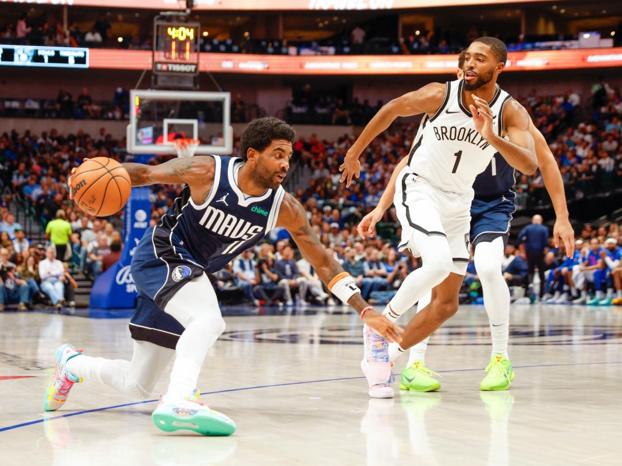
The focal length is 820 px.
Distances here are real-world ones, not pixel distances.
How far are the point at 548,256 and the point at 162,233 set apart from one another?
1454 cm

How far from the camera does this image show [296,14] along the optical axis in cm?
3225

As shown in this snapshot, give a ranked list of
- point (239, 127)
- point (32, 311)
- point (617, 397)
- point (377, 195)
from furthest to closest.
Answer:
point (239, 127)
point (377, 195)
point (32, 311)
point (617, 397)

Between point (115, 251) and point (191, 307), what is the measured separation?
11.4 metres

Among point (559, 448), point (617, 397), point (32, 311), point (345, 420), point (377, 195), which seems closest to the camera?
point (559, 448)

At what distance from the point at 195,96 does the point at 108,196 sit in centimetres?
1290

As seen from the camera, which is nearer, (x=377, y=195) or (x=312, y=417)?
(x=312, y=417)

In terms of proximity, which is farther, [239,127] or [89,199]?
[239,127]

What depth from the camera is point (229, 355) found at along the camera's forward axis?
7.31 metres

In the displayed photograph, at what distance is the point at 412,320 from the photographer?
5.47 meters

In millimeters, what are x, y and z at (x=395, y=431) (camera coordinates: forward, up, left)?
(3904, -945, -399)

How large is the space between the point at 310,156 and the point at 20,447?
79.7ft

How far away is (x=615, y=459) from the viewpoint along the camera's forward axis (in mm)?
3331

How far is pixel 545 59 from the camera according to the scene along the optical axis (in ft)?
94.1

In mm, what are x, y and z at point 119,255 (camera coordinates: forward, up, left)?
(15073, -408, 3526)

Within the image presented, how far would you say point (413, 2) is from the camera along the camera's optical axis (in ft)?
99.1

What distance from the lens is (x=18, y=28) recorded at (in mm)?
27564

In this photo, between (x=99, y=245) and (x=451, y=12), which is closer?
(x=99, y=245)

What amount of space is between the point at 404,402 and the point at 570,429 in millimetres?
1121

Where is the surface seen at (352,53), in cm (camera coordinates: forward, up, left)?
(3025, 660, -153)

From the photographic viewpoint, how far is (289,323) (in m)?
11.4

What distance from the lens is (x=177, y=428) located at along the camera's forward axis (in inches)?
146

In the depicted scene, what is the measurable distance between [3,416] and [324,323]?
745cm
